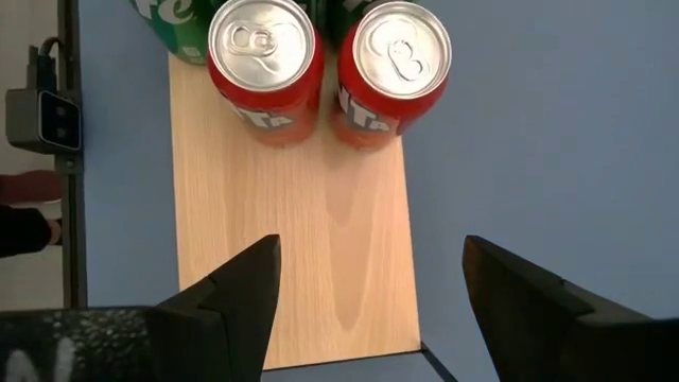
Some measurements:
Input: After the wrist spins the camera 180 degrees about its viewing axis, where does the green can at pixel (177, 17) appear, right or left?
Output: right
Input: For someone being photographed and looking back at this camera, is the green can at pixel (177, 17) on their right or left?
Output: right
